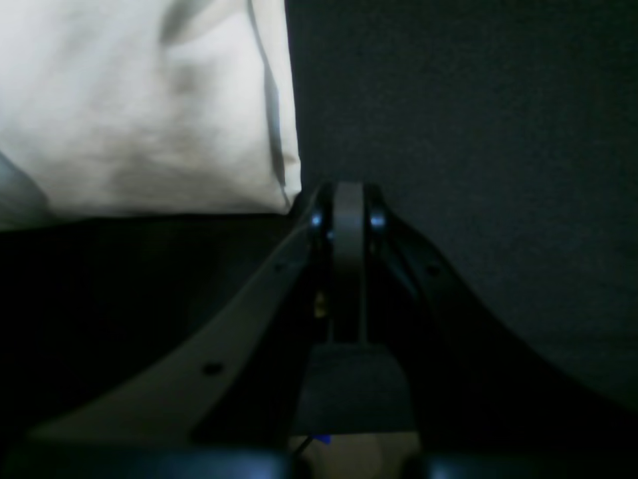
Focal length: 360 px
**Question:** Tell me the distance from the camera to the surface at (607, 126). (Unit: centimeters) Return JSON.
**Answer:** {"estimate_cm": 17.0}

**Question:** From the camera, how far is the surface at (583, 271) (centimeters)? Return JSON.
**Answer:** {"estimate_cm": 18.4}

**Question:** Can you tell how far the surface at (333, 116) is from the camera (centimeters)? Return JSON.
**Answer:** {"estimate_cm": 18.8}

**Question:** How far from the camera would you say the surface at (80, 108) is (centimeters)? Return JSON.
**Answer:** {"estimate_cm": 15.5}

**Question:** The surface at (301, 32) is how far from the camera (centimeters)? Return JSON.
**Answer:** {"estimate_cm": 18.3}

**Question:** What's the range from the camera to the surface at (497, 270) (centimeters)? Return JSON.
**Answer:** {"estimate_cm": 19.0}

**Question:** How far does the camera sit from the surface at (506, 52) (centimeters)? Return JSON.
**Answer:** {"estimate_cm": 17.1}

